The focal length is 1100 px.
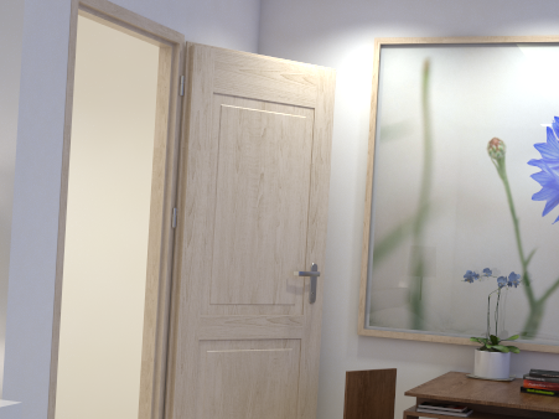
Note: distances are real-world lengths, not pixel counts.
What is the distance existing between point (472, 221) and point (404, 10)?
109cm

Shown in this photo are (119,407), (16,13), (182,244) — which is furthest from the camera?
(119,407)

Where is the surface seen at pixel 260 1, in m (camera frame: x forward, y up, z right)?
(5.67, 1.07, -0.10)

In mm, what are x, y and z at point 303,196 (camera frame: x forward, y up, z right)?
(5244, 61, 111)

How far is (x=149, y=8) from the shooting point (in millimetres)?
4535

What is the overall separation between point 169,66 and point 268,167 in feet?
2.24

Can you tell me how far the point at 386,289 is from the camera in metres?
5.37

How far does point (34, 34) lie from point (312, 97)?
1.82 m

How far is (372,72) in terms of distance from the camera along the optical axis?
17.8 feet

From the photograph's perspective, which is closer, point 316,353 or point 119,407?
point 316,353

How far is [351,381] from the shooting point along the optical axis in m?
4.90

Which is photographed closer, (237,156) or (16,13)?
(16,13)

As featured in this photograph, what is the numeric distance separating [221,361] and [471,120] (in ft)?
5.40

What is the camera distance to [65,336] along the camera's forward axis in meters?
5.99

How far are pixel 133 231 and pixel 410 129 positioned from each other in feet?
5.22

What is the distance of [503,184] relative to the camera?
519cm

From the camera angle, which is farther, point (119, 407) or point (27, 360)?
point (119, 407)

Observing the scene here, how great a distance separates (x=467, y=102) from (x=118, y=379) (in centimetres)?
234

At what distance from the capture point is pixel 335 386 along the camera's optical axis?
5446 millimetres

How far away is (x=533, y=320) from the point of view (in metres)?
5.11

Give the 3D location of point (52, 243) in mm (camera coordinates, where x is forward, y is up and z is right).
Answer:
(3918, -123, -815)

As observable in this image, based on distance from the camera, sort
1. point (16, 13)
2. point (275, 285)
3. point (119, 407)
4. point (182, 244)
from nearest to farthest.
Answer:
point (16, 13) < point (182, 244) < point (275, 285) < point (119, 407)

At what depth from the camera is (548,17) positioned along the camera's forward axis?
16.9ft
